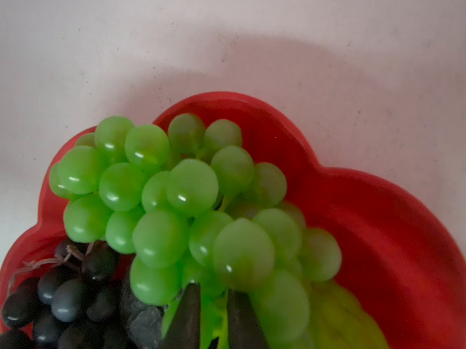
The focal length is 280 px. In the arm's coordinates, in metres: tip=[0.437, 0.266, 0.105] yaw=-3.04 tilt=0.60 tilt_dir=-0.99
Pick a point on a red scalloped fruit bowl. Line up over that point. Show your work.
Red scalloped fruit bowl: pixel (404, 269)
Going straight down, the gripper lands at: (211, 297)
Offset right in the image ≈ 0.071 m
Offset up in the image ≈ -0.003 m
Image right, in the arm's axes = (cos(yaw), sin(yaw)) = (cos(-3.04), sin(-3.04)) = (-0.995, -0.101)
Image up, in the arm's axes = (-sin(yaw), cos(yaw)) = (0.101, -0.995)
Move = offset right × image right + offset up × image up = 0.071 × (-0.995, -0.101) + (-0.003) × (0.101, -0.995) = (-0.071, -0.004) m
New position = tip + move = (0.437, 0.266) + (-0.071, -0.004) = (0.366, 0.262) m
Length of the move = √((-0.071)² + (-0.004)²) = 0.071 m
Already lined up (within 0.02 m)? 0.071 ≥ 0.02, so no
